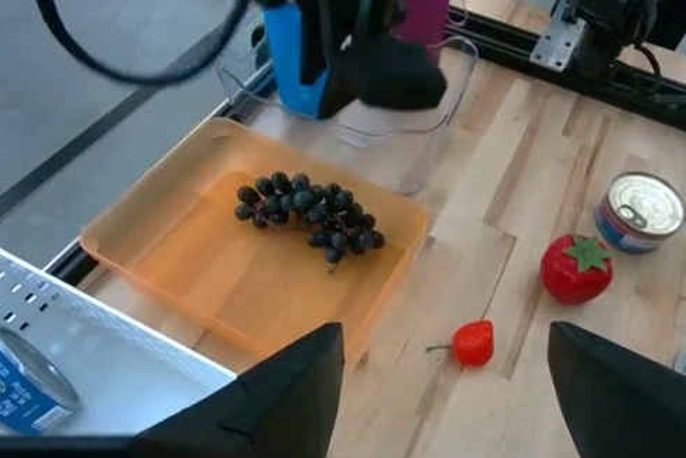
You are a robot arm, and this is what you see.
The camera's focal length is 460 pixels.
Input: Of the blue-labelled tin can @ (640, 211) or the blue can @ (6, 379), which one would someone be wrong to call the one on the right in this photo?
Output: the blue can
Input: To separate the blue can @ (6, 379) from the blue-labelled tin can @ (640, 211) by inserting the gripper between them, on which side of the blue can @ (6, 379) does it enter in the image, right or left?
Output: right
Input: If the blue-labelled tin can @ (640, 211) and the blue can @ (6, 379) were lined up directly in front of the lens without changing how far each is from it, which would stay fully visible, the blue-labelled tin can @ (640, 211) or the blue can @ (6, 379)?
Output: the blue can
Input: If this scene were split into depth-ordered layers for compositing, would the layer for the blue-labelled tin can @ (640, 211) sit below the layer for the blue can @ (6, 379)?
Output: yes
